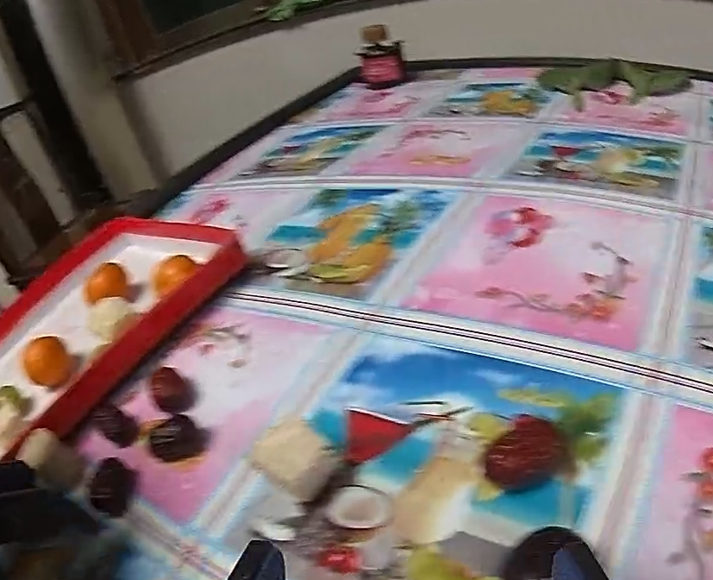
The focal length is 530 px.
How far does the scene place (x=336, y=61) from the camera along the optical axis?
155.5 centimetres

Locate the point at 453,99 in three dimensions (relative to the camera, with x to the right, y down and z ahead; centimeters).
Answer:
(10.3, -22.2, 57.7)

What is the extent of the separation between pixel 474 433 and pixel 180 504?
13.1cm

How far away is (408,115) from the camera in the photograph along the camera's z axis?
1.841 feet

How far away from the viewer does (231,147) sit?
2.128ft

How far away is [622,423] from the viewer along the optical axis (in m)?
0.184

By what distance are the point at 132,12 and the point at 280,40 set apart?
31.52 inches

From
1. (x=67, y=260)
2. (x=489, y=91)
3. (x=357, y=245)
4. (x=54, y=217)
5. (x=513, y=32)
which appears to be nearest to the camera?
(x=357, y=245)

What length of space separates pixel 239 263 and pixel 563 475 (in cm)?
24.8

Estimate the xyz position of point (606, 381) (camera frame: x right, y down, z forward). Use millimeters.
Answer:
(105, 35, 203)

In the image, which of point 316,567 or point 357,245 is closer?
point 316,567

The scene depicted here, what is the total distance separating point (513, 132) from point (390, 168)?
11.9 centimetres

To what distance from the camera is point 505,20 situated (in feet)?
4.044

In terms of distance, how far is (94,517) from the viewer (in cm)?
21.9

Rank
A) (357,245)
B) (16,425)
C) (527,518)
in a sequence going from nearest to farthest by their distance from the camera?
(527,518)
(16,425)
(357,245)

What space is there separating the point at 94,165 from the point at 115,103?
0.293 metres

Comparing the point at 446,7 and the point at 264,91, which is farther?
the point at 264,91

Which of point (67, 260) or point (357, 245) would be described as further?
point (67, 260)

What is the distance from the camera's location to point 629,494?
6.26 inches

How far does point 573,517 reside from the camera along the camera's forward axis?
159 millimetres

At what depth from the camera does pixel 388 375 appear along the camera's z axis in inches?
9.51

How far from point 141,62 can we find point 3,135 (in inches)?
26.26

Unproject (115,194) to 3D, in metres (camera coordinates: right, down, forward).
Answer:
(-0.957, -0.421, 1.962)
